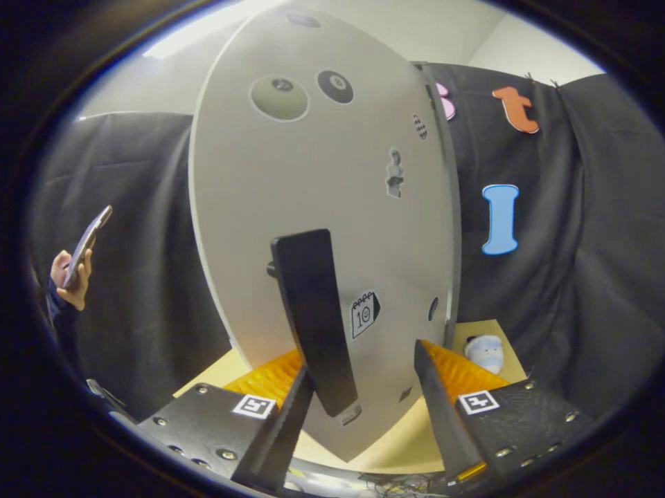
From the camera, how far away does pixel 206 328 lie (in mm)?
1011

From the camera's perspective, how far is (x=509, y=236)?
759mm

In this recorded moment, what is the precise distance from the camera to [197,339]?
97.6 centimetres

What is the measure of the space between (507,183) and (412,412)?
3.344 feet

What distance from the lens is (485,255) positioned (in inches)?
32.44

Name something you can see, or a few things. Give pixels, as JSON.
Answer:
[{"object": "black cloth wall", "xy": [578, 263]}, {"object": "white cabinet door", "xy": [307, 180]}, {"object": "wooden table", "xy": [404, 436]}, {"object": "phone", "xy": [88, 242]}]

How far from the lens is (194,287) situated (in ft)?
3.227

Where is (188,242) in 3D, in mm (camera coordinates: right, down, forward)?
(-711, -44, 956)

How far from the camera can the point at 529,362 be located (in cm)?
85.2

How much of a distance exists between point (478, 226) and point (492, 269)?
0.240 metres

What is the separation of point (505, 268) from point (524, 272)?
0.114 metres

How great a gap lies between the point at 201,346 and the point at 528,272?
67.75 inches

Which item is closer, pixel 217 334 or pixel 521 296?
pixel 521 296

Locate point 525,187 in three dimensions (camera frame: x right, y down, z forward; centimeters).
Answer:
(80.2, -32.4, 67.4)

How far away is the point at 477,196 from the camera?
2.548 feet

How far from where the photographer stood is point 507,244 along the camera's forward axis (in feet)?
2.534
